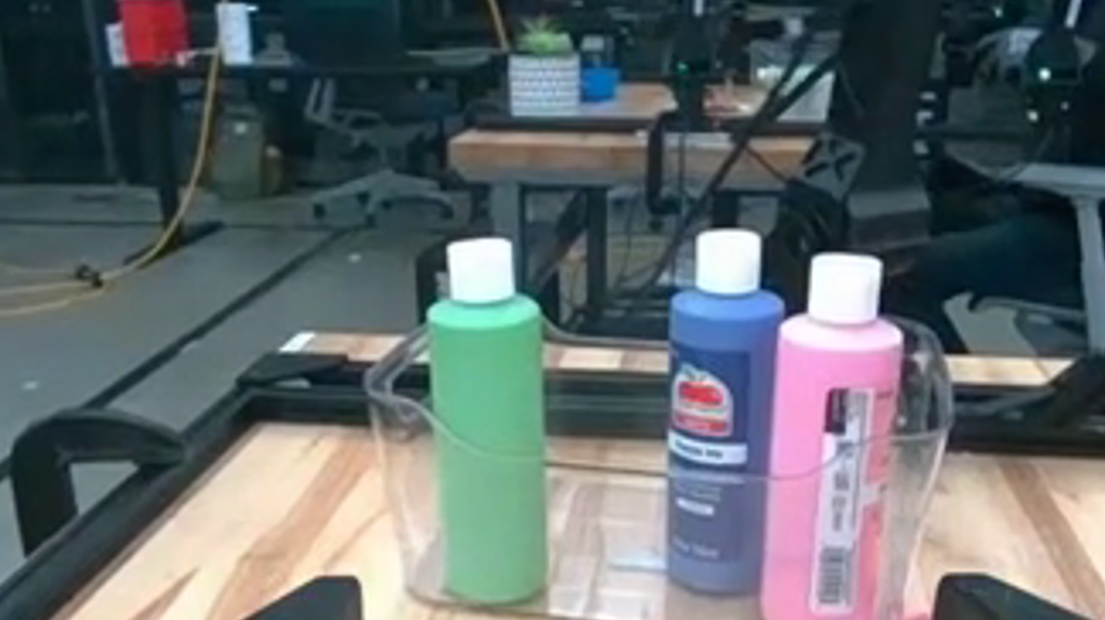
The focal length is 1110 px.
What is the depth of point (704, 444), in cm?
48.4
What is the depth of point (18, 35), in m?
4.619
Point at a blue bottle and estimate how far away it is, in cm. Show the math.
Position in the image: (731, 315)
Edges: (702, 589), (734, 229)
Span in pixels = √((734 - 702)² + (589 - 229)²) = 361 px
Physical span ≈ 15.6 cm
Depth = focal length · physical span / span in pixels = 1110 · 15.6 / 361 = 48.0 cm
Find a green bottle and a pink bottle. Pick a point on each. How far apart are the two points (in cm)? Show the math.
Green bottle: pixel (485, 321), depth ≈ 45.8 cm
Pink bottle: pixel (837, 386), depth ≈ 43.6 cm
Difference in the image plane ≈ 14.3 cm
Depth difference = 45.8 - 43.6 = 2.2 cm
Straight-line distance = √(difference in the image plane² + depth difference²) = √(14.3² + 2.2²) = 14.5 cm
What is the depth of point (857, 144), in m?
0.599
